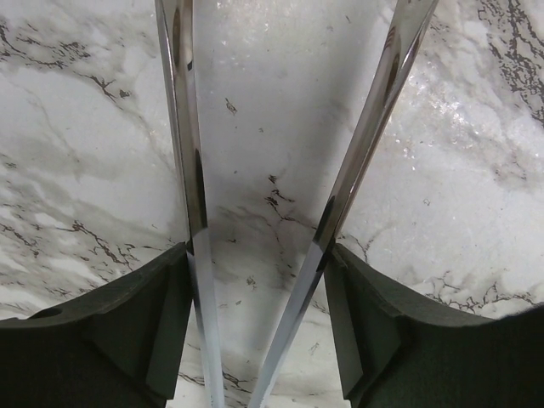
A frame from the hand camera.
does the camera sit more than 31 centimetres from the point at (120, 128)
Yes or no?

no

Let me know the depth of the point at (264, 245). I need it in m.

0.153

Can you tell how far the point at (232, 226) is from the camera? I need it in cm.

15.0

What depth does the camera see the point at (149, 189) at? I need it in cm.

14.3

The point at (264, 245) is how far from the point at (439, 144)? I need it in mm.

85

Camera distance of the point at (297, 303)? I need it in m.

0.166

